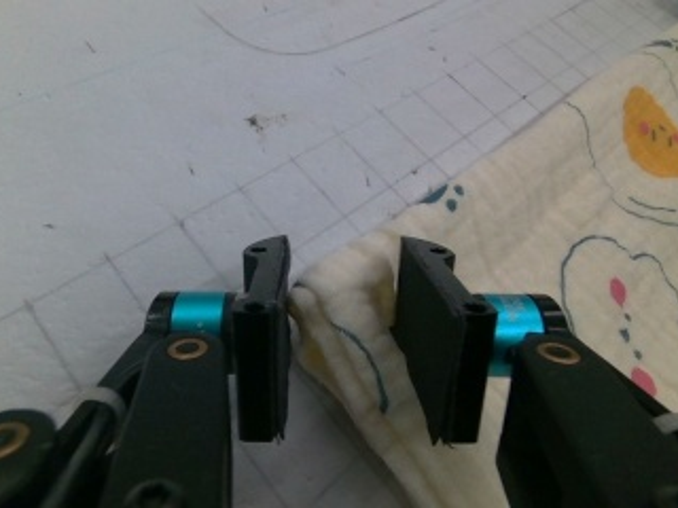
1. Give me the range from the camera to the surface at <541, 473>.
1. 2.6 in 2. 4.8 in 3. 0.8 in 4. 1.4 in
1.
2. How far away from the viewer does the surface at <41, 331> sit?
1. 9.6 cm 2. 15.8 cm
1.
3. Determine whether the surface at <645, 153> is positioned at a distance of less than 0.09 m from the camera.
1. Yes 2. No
2.
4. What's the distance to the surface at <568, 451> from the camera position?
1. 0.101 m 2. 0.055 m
2.
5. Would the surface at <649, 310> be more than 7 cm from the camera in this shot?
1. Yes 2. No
1.
